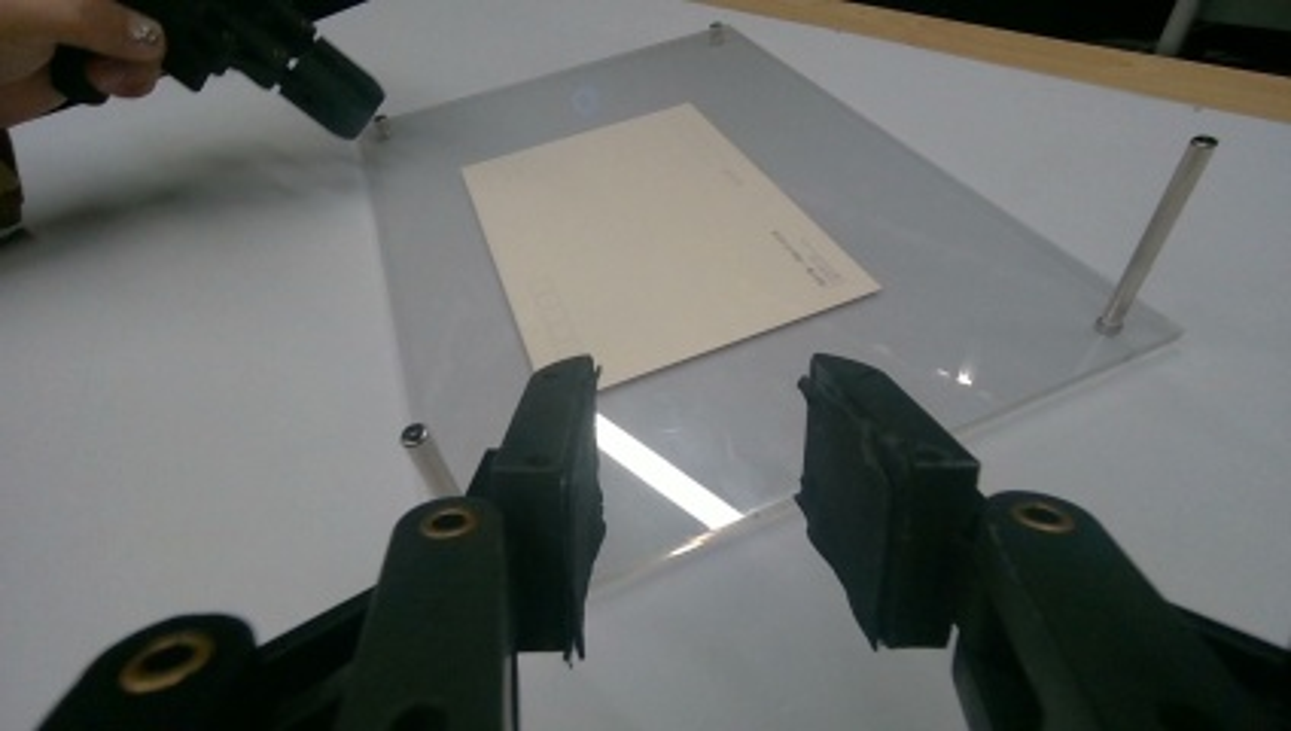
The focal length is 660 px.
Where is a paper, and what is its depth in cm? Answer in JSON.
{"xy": [662, 257], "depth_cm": 28.1}
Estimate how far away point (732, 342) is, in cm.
24.2
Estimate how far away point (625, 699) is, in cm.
16.3
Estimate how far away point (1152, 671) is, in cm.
4.9
